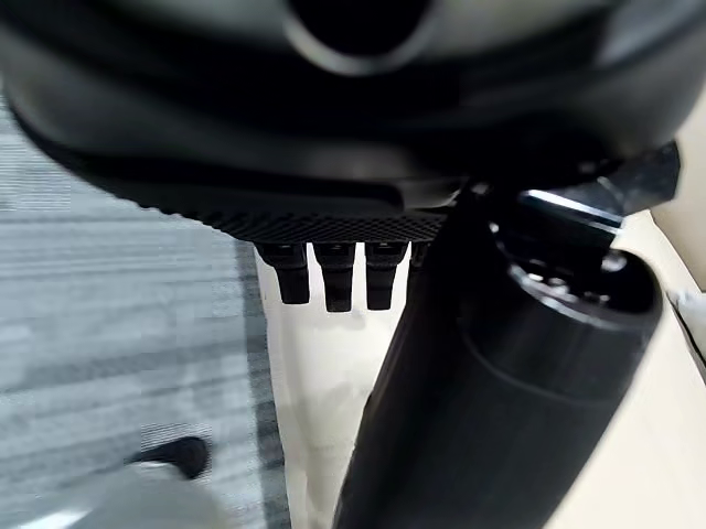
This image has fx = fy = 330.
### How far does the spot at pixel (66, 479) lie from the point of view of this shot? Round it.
approximately 22 inches

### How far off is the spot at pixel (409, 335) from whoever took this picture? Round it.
approximately 3 inches

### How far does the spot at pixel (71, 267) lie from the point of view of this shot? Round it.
approximately 27 inches

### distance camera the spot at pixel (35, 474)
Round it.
approximately 21 inches

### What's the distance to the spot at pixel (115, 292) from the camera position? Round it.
approximately 27 inches

